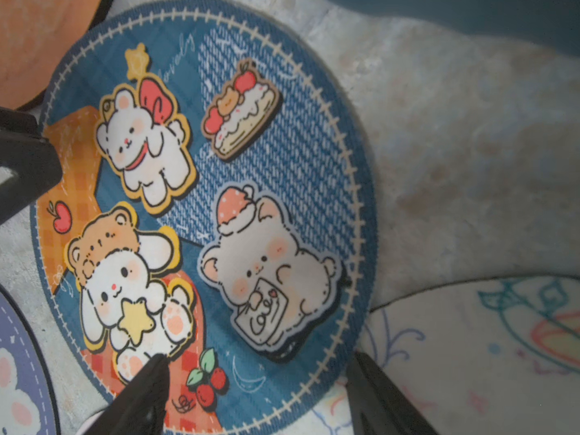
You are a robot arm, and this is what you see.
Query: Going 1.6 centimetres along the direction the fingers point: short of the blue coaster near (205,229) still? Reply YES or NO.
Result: YES
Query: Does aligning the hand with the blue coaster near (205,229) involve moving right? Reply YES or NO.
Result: NO
